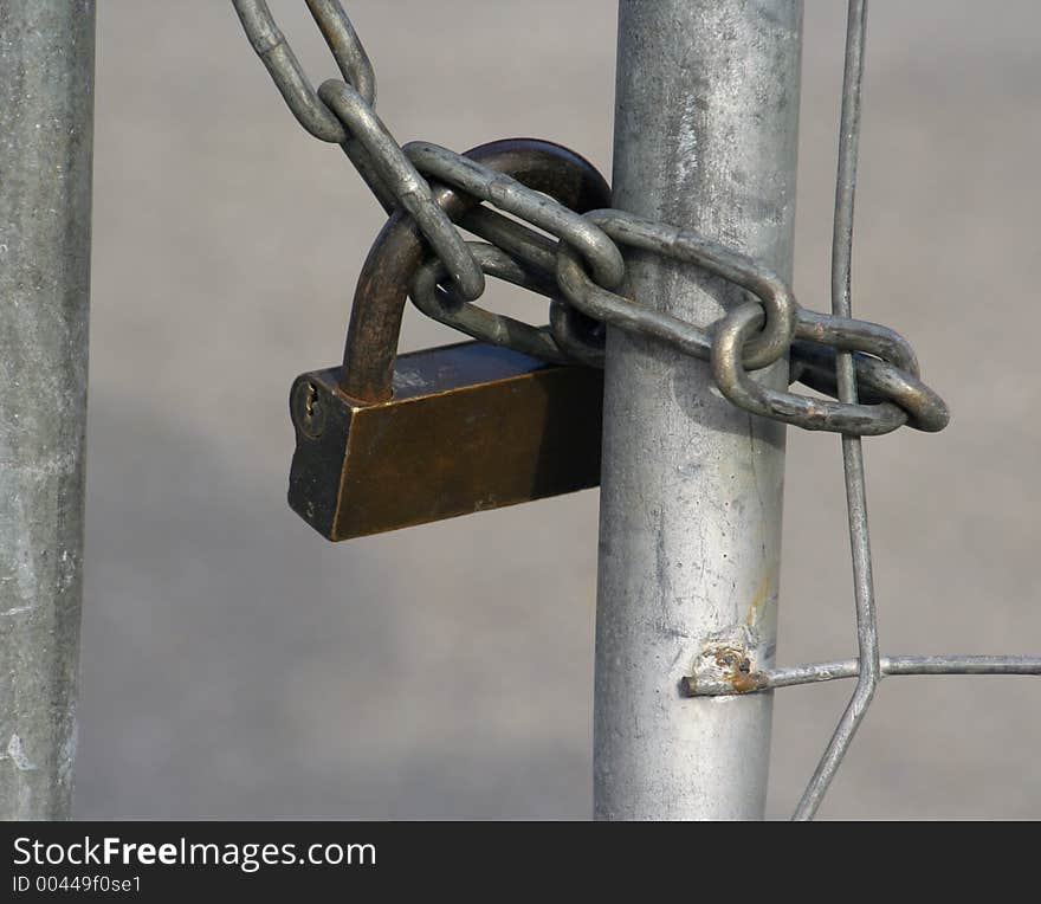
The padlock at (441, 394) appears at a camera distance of 51.0 cm.
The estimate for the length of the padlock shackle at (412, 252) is 6.6 cm.
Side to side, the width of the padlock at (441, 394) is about 6.2 cm.
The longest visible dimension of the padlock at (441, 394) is 9.5 cm.
